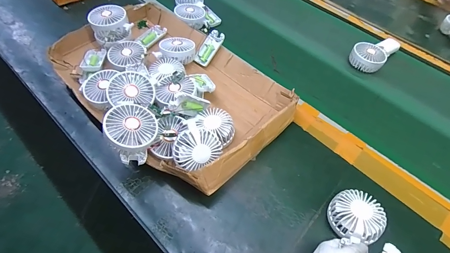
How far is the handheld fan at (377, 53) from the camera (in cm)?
71.6
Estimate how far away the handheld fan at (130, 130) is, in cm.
45.4
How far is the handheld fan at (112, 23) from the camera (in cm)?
63.5
